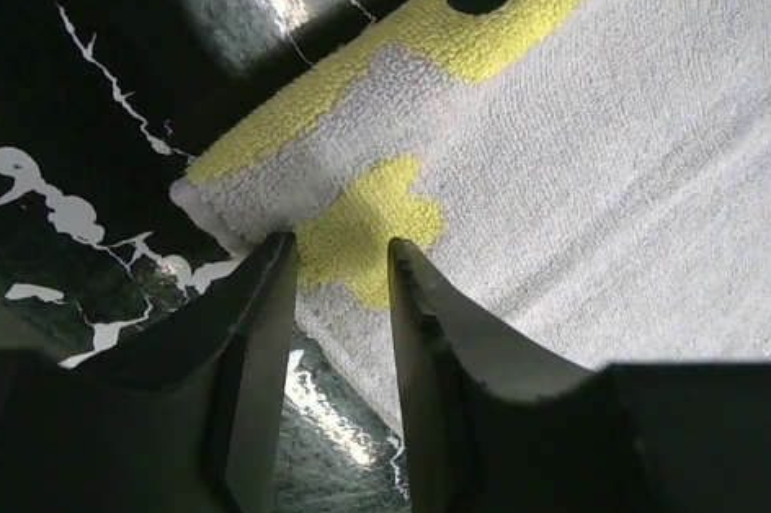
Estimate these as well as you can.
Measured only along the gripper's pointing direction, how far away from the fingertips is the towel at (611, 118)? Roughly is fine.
About 0.04 metres
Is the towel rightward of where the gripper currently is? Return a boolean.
True
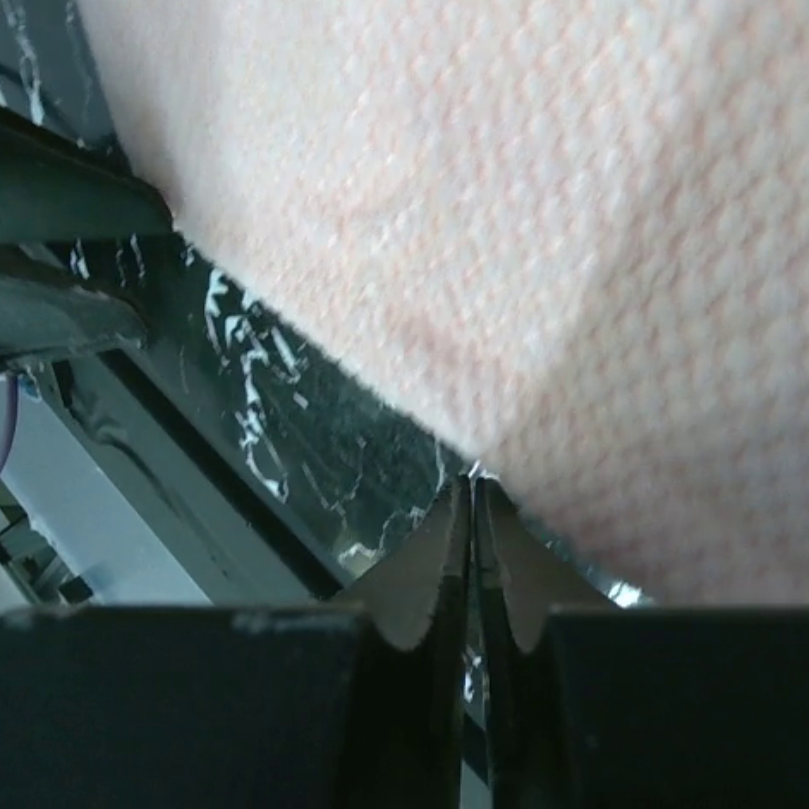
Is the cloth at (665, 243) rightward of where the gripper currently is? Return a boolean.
True
